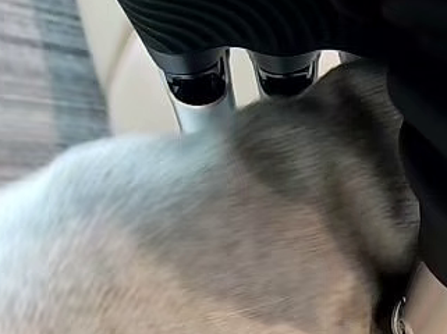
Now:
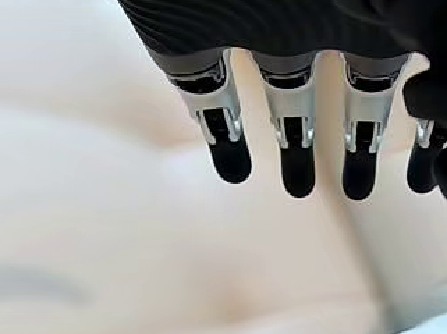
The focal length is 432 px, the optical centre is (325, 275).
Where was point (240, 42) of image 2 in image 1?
on the gripper
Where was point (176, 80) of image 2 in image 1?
on the gripper
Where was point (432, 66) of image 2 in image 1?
on the gripper
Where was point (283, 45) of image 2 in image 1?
on the gripper
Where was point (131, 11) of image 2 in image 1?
on the gripper
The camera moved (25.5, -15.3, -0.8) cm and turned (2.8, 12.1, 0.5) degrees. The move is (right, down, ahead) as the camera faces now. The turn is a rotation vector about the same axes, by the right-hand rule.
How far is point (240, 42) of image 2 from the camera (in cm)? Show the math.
Match in image 1: it moves with the camera, so can't triangulate
Depth by eye ≈ 9.0 cm
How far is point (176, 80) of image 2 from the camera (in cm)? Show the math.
Match in image 1: it moves with the camera, so can't triangulate
Depth by eye ≈ 12.1 cm
